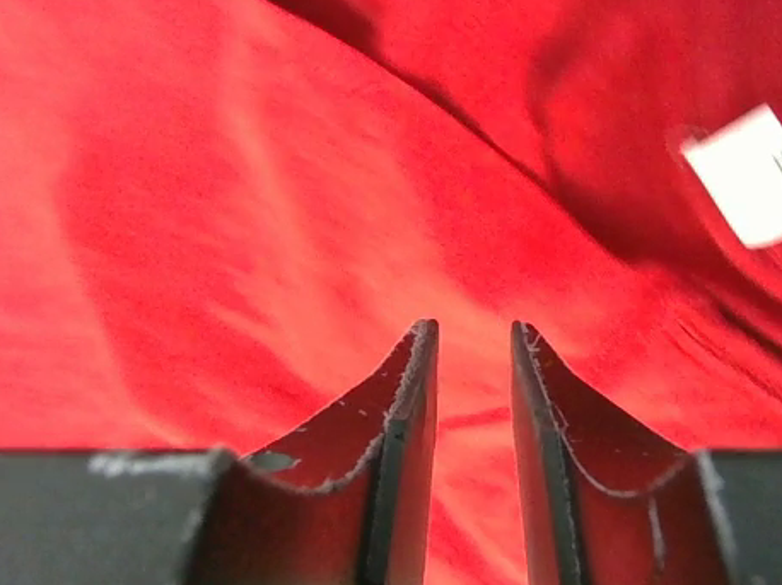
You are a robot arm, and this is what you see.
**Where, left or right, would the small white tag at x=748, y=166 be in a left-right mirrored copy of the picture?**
left

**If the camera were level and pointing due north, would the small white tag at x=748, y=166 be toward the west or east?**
east

